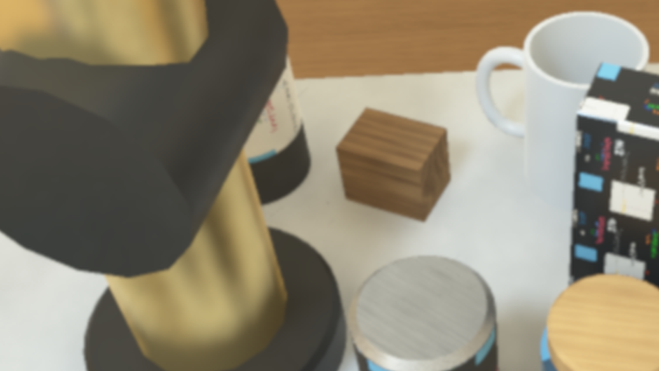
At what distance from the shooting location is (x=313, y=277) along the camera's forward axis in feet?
1.834

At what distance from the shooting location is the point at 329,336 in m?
0.530

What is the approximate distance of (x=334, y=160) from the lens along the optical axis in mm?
678

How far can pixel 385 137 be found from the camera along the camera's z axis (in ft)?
2.021

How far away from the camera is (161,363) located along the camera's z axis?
0.525 metres

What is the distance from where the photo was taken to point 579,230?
458 mm
